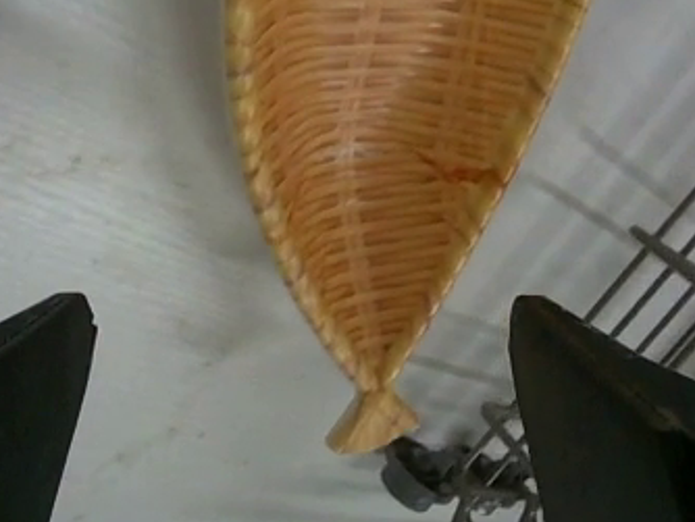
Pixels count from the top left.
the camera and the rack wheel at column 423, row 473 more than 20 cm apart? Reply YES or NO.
YES
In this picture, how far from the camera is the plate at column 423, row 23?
22.2 cm
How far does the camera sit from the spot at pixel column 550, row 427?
12.4 cm
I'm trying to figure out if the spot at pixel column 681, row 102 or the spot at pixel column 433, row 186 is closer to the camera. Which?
the spot at pixel column 433, row 186
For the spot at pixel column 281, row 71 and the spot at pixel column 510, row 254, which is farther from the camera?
the spot at pixel column 510, row 254
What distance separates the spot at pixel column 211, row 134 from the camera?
21.8 cm
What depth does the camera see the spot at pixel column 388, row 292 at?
24.4 cm
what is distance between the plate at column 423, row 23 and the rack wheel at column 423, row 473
19.8 cm
